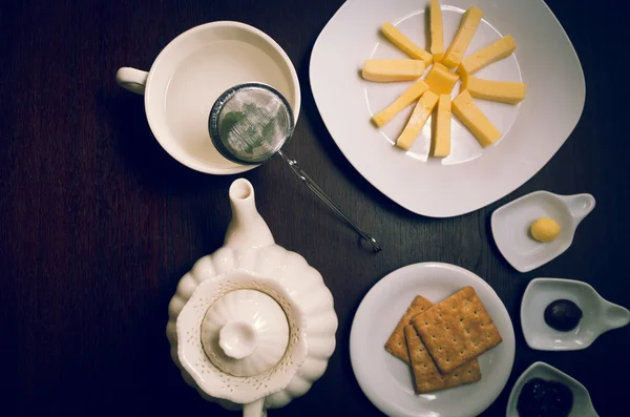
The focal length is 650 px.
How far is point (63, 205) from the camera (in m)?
0.448
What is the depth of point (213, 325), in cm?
34.4
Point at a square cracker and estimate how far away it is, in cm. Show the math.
Pixel: (457, 330)
Edges: (426, 347), (487, 313)
Apparent size = √((487 − 426)² + (347 − 313)²) = 70 px
Real size ≈ 4.7 cm
Depth = focal length × real size / apparent size = 650 × 4.7 / 70 = 43.6 cm
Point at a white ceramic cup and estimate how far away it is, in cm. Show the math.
Pixel: (203, 85)
Edges: (152, 127), (272, 39)
Apparent size = √((272 − 152)² + (127 − 39)²) = 149 px
Real size ≈ 9.5 cm
Depth = focal length × real size / apparent size = 650 × 9.5 / 149 = 41.4 cm
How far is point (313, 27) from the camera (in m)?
0.446
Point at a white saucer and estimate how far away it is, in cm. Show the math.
Pixel: (529, 213)
Edges: (498, 247), (593, 197)
Apparent size = √((593 − 498)² + (247 − 197)²) = 107 px
Real size ≈ 7.4 cm
Depth = focal length × real size / apparent size = 650 × 7.4 / 107 = 45.0 cm
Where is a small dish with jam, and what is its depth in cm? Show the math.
Pixel: (566, 314)
Edges: (521, 313), (629, 317)
Apparent size = √((629 − 521)² + (317 − 313)²) = 108 px
Real size ≈ 7.4 cm
Depth = focal length × real size / apparent size = 650 × 7.4 / 108 = 44.5 cm
